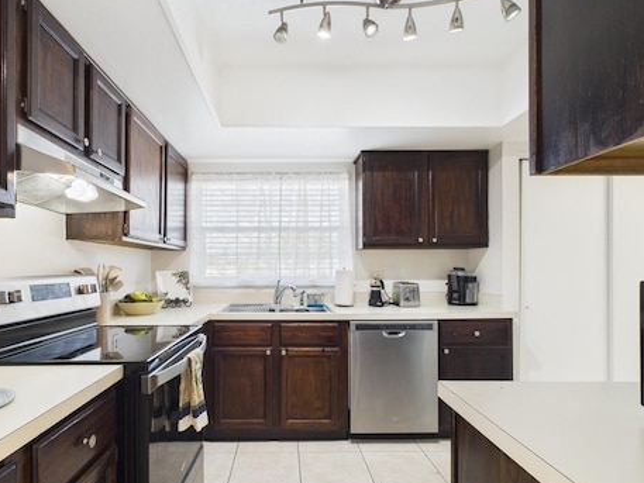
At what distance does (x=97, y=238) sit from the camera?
6.95 feet

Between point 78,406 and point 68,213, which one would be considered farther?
point 68,213

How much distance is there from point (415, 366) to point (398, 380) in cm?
15

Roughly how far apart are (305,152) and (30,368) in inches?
97.9

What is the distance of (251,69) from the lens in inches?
106

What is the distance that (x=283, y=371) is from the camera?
2.82 m

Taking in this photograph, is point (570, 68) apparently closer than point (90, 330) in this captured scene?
Yes

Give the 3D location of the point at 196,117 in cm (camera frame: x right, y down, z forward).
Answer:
(-76, -74, 248)

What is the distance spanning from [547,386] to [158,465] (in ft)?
4.18

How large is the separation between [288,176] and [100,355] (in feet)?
7.80

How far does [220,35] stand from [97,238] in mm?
1308

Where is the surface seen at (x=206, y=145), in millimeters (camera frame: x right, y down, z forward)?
(-868, -708, 3058)

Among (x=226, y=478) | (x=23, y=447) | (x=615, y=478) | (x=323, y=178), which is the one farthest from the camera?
(x=323, y=178)

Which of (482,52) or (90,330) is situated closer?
(90,330)

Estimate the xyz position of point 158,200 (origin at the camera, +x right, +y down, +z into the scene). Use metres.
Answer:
(-1.10, -0.27, 2.70)

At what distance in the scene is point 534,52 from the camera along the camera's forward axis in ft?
2.85

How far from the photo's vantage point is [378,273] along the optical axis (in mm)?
3546

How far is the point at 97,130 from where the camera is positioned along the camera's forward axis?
5.89 feet

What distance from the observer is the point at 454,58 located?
272 cm

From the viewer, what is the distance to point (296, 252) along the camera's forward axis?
350 cm

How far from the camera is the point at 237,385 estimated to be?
279 cm

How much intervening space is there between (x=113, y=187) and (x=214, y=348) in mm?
1492

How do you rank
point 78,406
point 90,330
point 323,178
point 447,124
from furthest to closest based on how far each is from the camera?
point 323,178
point 447,124
point 90,330
point 78,406
